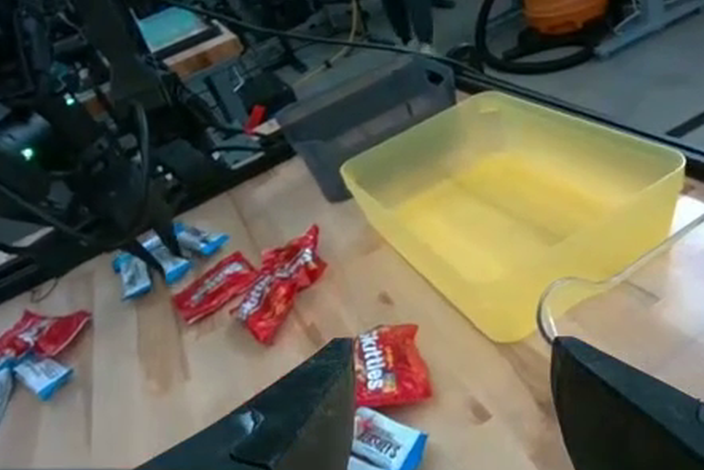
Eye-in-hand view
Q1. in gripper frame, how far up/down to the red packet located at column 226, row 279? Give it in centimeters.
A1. 11.2 cm down

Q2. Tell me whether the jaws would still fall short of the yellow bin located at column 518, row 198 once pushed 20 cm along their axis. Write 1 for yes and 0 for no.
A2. 1

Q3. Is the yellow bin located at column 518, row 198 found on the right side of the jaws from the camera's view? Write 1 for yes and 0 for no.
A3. 1

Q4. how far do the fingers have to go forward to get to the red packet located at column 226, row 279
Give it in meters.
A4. 0.345 m

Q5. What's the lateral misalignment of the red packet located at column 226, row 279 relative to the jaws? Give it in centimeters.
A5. 18.6 cm left

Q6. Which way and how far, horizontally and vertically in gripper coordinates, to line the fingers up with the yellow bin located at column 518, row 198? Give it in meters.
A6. 0.078 m right / 0.041 m down

